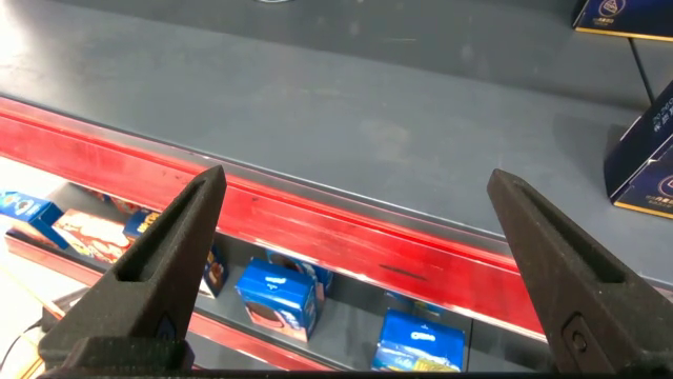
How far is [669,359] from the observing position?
5.9cm
